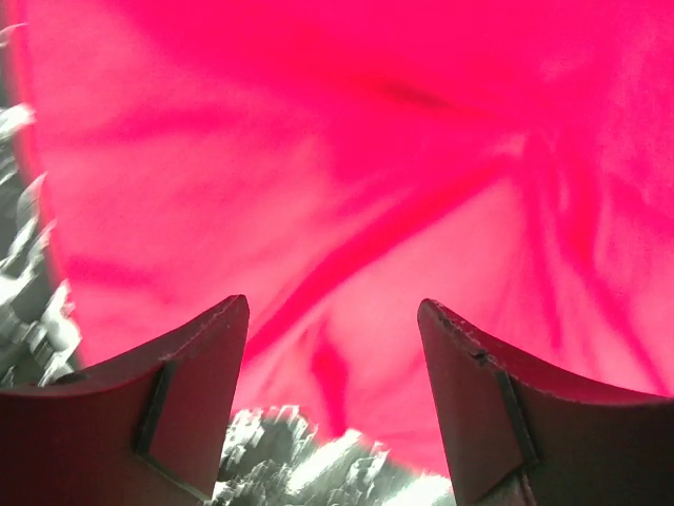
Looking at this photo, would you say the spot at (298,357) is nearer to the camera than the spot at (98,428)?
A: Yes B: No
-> B
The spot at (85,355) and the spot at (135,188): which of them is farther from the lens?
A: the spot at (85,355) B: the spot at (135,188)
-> A
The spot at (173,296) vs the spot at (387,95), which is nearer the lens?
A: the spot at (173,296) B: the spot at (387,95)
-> B
